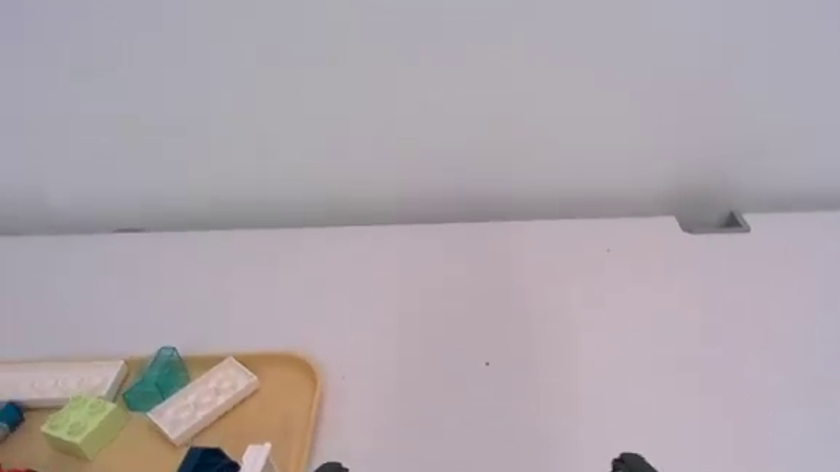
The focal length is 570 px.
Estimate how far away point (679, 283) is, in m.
0.483
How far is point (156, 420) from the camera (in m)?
0.361
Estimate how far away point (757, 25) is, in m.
0.471
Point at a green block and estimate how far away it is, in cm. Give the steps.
Position in the image: (85, 426)
Endpoints: (66, 405), (106, 445)
Span in pixels = √((106 − 66)² + (445 − 405)²) = 57 px
Physical span ≈ 3.6 cm
Depth = focal length × physical span ÷ span in pixels = 570 × 3.6 ÷ 57 = 36.0 cm
